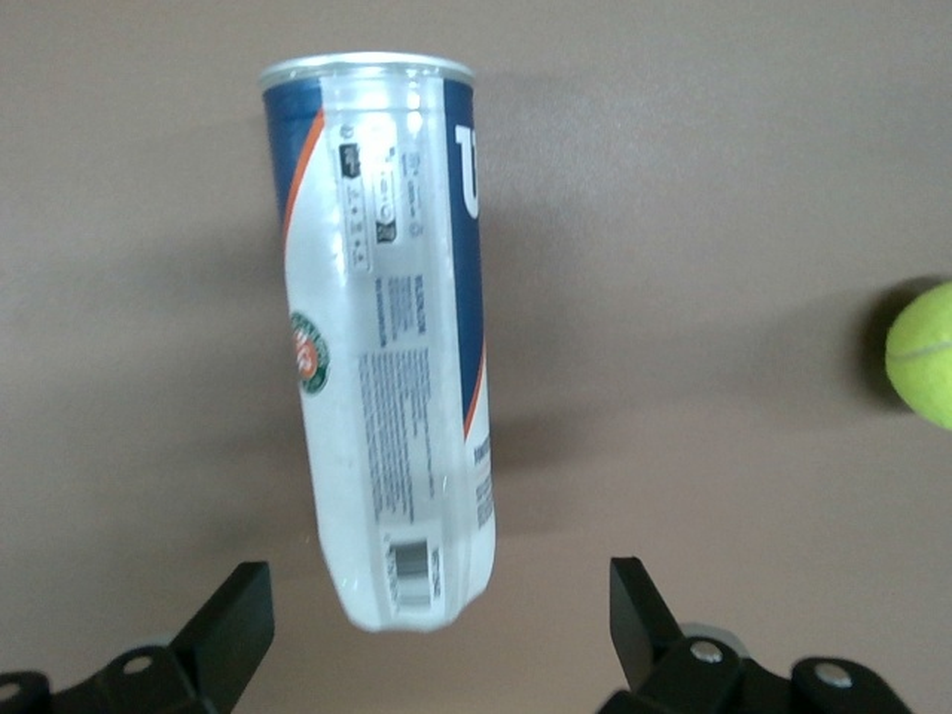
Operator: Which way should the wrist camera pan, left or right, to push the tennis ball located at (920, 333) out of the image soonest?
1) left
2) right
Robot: 1) left
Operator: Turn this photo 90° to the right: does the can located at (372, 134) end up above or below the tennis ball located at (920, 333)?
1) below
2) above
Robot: 2) above
